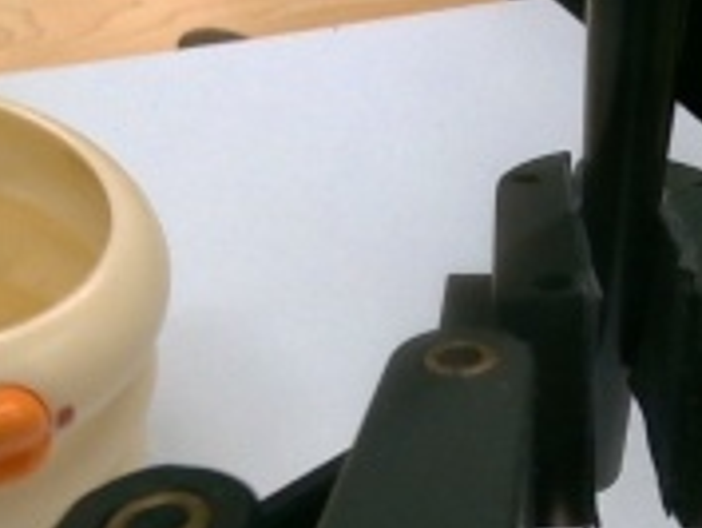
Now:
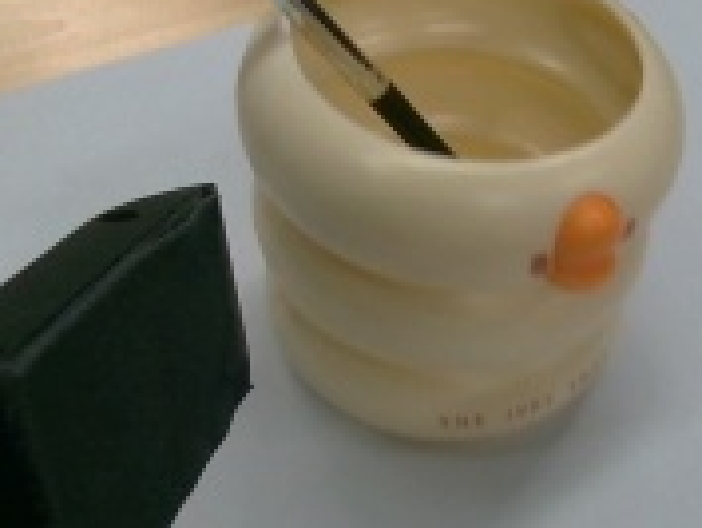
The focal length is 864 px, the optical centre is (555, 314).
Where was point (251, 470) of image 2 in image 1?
out of view
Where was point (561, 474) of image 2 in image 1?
out of view
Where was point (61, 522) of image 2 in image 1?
on the gripper
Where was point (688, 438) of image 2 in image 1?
out of view
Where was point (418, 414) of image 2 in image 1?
out of view
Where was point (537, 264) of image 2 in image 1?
out of view
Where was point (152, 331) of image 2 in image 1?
on the gripper
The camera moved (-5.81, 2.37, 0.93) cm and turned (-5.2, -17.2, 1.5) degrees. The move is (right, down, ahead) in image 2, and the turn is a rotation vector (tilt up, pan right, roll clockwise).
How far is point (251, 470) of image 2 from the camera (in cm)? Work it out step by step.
In image 1: out of view, so can't triangulate
Estimated depth ~ 22.7 cm
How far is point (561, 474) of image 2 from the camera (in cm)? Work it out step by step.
In image 1: out of view, so can't triangulate
Estimated depth ~ 24.1 cm
